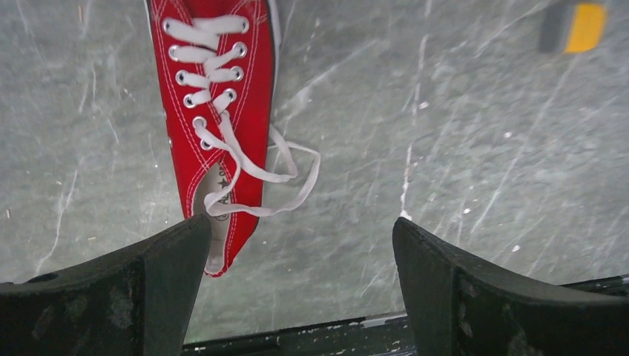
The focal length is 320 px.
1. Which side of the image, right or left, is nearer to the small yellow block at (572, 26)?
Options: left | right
right
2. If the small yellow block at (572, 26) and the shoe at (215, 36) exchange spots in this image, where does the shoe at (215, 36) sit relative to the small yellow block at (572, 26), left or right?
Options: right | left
right
